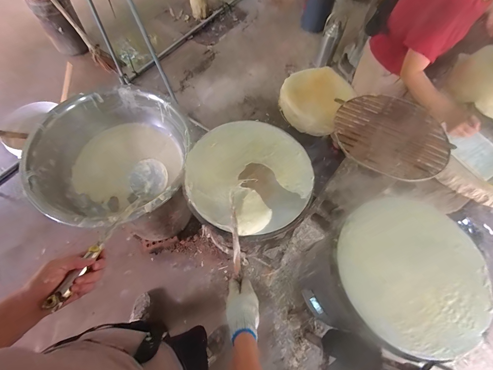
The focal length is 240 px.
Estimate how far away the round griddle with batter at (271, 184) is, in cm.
74.7
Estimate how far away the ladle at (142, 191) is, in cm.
49.8
